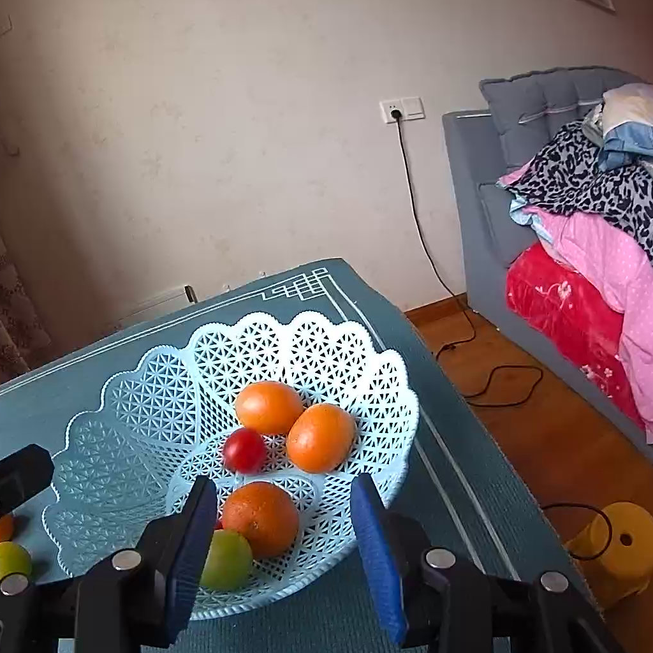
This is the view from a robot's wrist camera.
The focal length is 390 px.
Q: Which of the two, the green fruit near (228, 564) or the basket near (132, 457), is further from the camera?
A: basket
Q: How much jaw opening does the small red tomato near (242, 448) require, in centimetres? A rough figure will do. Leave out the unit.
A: 3
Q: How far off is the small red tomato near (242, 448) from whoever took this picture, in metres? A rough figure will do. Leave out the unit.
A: 0.23
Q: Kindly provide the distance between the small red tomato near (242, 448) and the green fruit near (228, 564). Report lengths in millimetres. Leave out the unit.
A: 83
